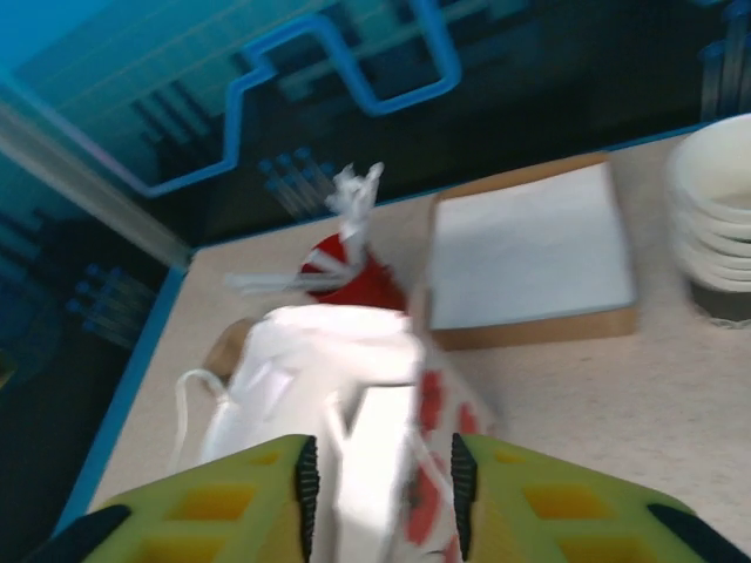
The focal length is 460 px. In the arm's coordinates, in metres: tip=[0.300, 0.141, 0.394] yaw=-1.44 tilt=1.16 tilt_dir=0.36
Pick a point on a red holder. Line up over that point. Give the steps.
Red holder: pixel (373, 287)
Spot straight below the gripper: below the picture
Error right in the picture ≈ -0.160 m
Error up in the picture ≈ 0.294 m
Picture right, in the arm's axes = (cos(yaw), sin(yaw)) = (cos(-1.44), sin(-1.44)) = (0.130, -0.991)
Picture up, in the arm's axes = (-sin(yaw), cos(yaw)) = (0.991, 0.130)
Move = error right × picture right + error up × picture up = -0.160 × (0.130, -0.991) + 0.294 × (0.991, 0.130) = (0.271, 0.197) m
Goal = tip + move = (0.300, 0.141) + (0.271, 0.197) = (0.571, 0.338) m
Distance to move = √(0.271² + 0.197²) = 0.335 m
Lined up before the move (within 0.02 m)? 0.335 ≥ 0.02, so no
